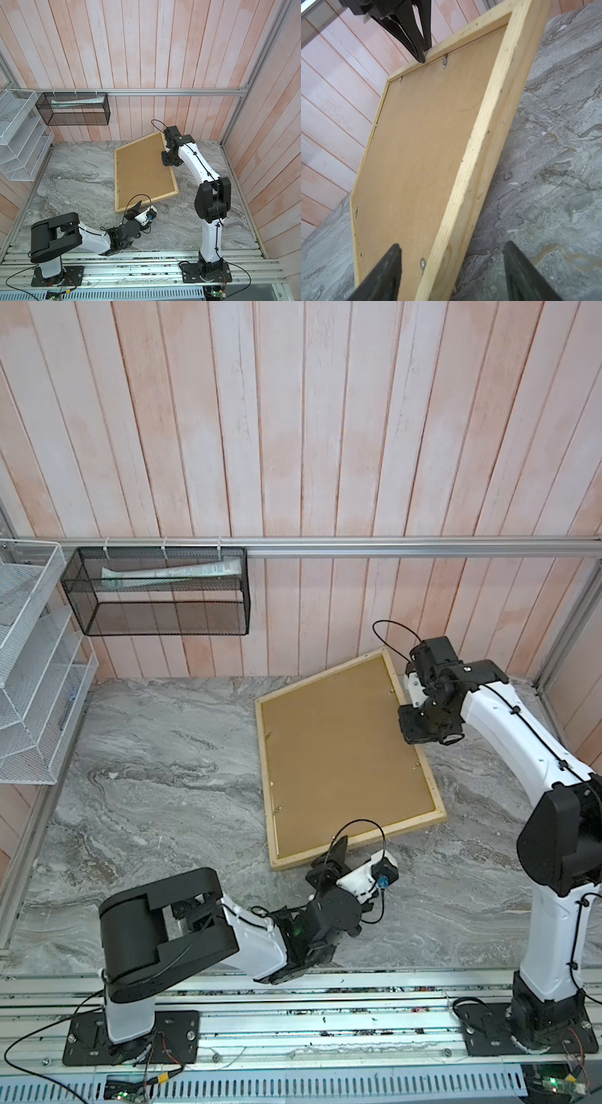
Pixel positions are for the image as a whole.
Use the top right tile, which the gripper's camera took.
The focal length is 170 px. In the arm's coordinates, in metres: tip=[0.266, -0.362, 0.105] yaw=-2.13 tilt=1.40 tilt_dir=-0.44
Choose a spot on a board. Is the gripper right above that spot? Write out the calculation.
Board: pixel (424, 146)
Spot straight below the gripper: (515, 296)
Error right in the image ≈ -0.029 m
Error up in the image ≈ 0.113 m
Image right, in the arm's axes = (cos(yaw), sin(yaw)) = (cos(-2.13), sin(-2.13)) = (-0.531, -0.848)
Image up, in the arm's axes = (-sin(yaw), cos(yaw)) = (0.848, -0.531)
Move = error right * image right + error up * image up = -0.029 * (-0.531, -0.848) + 0.113 * (0.848, -0.531) = (0.111, -0.035) m
Goal = tip + move = (0.266, -0.362) + (0.111, -0.035) = (0.377, -0.397) m
Length of the move = sqrt(0.111^2 + (-0.035)^2) = 0.116 m
Lined up (within 0.02 m)? 0.116 >= 0.02, so no
